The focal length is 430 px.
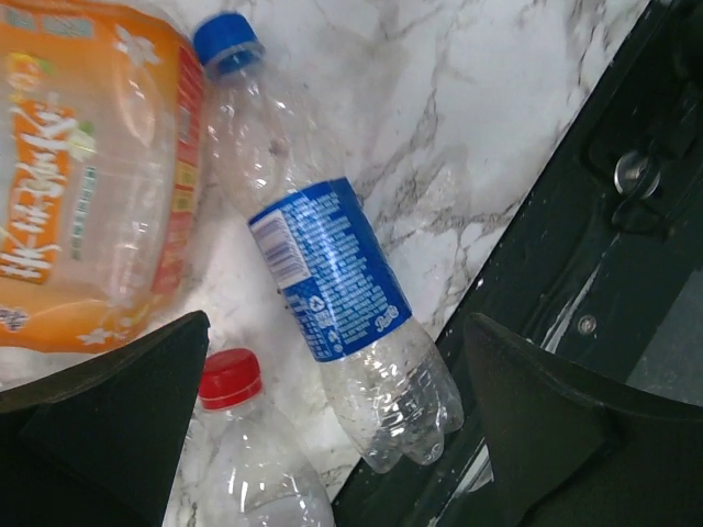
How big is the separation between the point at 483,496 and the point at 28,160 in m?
0.302

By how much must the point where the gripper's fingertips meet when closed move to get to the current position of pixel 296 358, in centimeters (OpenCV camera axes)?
(-2.8, 3.4, 10.3)

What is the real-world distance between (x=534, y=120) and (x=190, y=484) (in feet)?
0.980

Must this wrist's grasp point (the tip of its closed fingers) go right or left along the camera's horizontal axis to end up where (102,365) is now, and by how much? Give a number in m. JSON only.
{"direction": "left", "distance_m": 0.051}

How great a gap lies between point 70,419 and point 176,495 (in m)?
0.210

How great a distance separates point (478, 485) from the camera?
27.2 centimetres

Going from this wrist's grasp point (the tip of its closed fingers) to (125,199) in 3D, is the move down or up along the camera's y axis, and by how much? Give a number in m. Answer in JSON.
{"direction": "up", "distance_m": 0.047}

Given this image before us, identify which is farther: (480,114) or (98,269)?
(480,114)

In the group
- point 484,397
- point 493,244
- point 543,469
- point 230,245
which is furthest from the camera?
point 493,244

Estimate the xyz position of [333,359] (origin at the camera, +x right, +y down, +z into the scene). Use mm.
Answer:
(-10, 42, 198)

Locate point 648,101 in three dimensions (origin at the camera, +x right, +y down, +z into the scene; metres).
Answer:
(0.181, -0.103, 0.262)

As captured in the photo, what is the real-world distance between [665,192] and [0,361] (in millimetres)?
402

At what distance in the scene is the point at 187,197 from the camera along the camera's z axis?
200 millimetres

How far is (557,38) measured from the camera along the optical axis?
0.840ft

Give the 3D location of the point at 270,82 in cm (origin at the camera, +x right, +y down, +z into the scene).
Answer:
(-4.4, -9.7, 22.4)

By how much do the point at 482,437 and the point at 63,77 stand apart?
0.937 ft

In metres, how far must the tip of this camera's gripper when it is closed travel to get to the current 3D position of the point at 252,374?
0.082

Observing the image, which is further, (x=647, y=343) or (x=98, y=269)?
(x=647, y=343)

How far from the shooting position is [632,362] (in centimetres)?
27.9

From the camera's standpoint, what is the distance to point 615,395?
0.251 ft

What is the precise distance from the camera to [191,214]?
8.42 inches

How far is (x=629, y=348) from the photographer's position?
0.278 metres

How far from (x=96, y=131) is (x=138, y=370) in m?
0.114

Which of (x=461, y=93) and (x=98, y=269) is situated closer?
(x=98, y=269)

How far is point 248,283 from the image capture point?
245mm

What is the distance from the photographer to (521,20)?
0.827 ft

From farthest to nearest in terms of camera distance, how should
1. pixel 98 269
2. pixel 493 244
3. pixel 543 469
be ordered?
pixel 493 244
pixel 98 269
pixel 543 469
